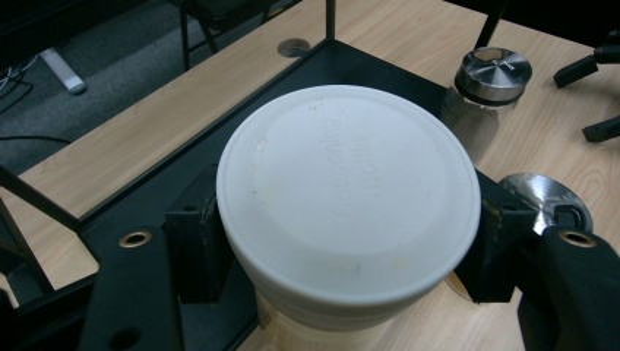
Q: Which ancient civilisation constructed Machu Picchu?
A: The Inca civilisation
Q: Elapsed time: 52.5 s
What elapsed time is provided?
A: The elapsed time is 52.5 seconds.
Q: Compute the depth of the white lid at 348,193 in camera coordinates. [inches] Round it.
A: ~3 in.
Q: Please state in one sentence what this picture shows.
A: A black two-fingered gripper is positioned around a round white lidded container above a wood-grain table.
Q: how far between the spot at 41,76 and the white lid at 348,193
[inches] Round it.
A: ~95 in.
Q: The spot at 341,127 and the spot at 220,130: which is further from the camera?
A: The spot at 220,130.
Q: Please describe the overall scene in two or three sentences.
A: A black gripper is closed around a round container with a white top, in front of a black surface with a thin black frame on a light wood-grain table. To the right stand a clear container with a metallic lid and another shiny metallic object. Beyond the table, a dark grey floor with some cables is visible at the upper left.
